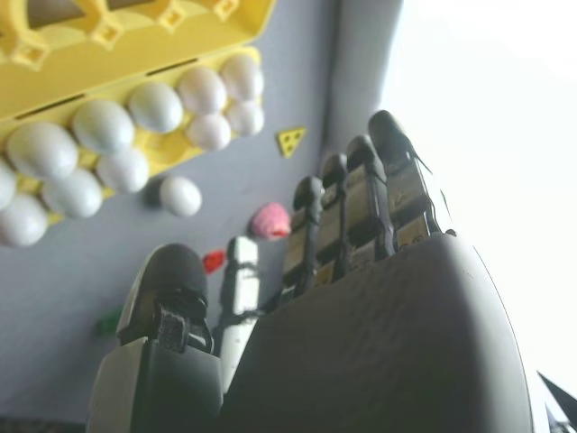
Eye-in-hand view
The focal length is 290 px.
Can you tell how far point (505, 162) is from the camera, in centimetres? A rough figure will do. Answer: 36 cm
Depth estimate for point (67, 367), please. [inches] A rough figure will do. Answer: 15 in
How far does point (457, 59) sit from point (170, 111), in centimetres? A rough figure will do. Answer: 30 cm
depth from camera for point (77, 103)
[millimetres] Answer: 194 mm
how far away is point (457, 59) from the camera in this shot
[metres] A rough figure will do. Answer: 0.31 m
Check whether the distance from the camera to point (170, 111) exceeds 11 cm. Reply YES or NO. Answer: YES
